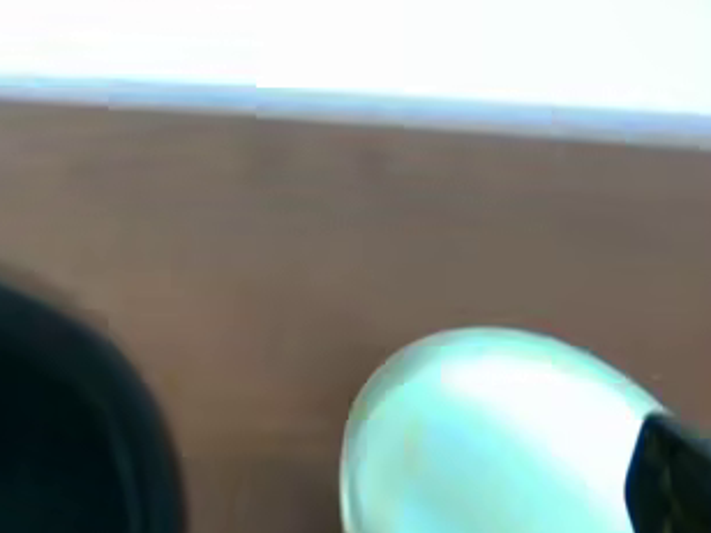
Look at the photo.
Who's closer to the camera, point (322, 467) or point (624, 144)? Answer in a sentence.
Of point (322, 467) and point (624, 144), the camera is closer to point (322, 467).

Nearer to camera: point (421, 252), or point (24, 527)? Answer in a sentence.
Comparing point (421, 252) and point (24, 527), the smaller distance from the camera belongs to point (24, 527).

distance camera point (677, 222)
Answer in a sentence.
Point (677, 222) has a depth from the camera of 60.1 cm.

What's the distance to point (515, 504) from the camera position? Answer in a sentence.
The z-distance from the camera to point (515, 504) is 39.9 cm.

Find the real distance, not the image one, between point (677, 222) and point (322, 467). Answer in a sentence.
From point (677, 222) to point (322, 467) it is 35.5 cm.

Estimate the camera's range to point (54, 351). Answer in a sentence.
From the look of it, point (54, 351) is 41.0 cm from the camera.

